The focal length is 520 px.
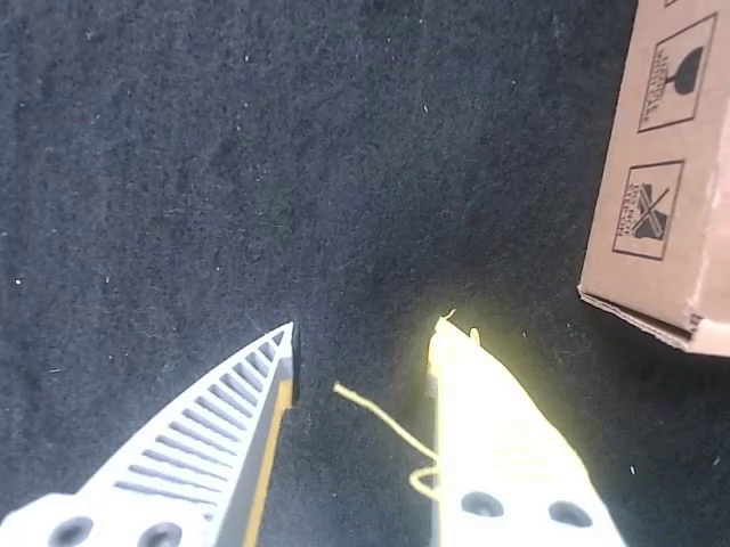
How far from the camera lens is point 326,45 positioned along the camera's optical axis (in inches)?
5.79

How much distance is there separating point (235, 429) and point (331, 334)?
0.065 m

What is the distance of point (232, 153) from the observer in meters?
0.150

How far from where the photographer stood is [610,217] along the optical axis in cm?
14.3

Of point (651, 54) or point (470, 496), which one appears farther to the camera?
point (651, 54)

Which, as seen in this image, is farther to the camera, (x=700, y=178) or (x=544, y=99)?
(x=544, y=99)

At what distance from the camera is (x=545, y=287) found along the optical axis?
155mm

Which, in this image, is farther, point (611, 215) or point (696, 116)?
point (611, 215)

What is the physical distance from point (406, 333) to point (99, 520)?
10.1 cm

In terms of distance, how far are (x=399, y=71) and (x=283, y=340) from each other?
0.271 feet

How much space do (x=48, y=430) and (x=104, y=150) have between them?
0.285 ft

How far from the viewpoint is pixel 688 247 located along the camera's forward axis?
0.354 feet

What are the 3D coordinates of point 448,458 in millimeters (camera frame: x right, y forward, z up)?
(16, 88, -32)

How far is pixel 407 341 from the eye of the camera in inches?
6.18

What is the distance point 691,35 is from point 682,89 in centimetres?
1.2

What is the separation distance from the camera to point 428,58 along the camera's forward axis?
14.7cm

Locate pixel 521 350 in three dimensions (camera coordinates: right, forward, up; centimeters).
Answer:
(5.2, 15.7, -2.6)

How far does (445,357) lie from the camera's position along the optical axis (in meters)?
0.119

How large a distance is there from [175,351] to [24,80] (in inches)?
3.49

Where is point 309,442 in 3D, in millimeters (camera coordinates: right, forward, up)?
(-13, 161, -55)

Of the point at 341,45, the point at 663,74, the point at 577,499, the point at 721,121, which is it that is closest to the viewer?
the point at 577,499

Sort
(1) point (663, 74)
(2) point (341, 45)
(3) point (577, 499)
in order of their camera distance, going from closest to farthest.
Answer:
(3) point (577, 499) → (1) point (663, 74) → (2) point (341, 45)

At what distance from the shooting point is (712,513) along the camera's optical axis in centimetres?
16.5
